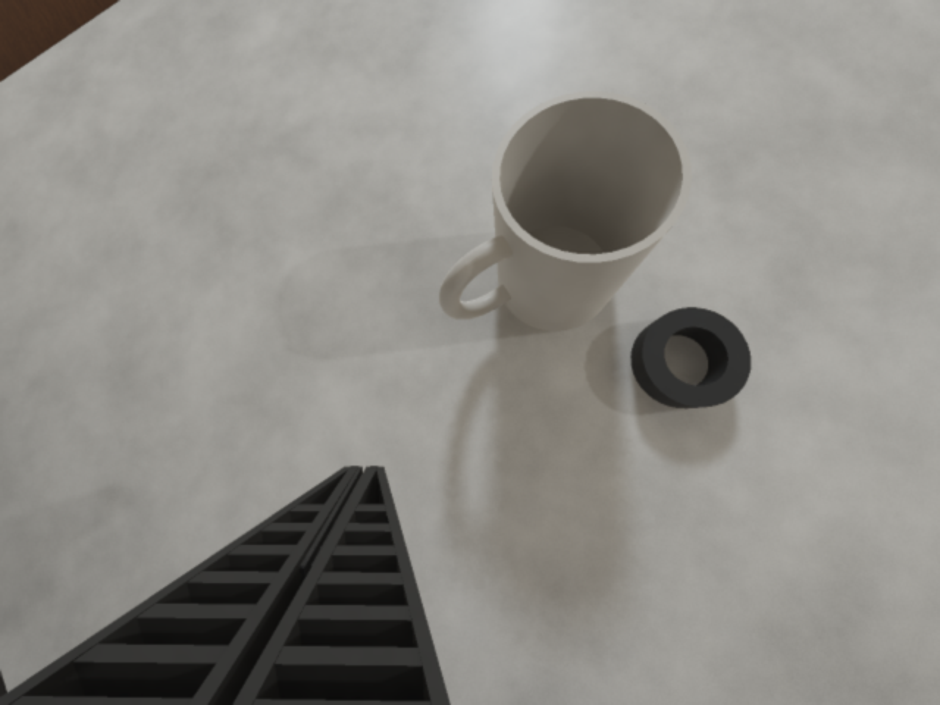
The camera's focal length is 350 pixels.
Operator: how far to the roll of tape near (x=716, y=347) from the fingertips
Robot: ~20 centimetres
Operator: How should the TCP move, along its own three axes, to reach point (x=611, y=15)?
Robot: right by 13 centimetres, up by 23 centimetres, forward by 24 centimetres
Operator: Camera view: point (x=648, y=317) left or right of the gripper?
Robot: right
